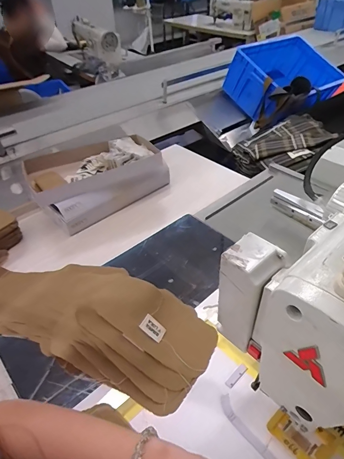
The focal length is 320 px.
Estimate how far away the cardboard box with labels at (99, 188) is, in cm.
81.4
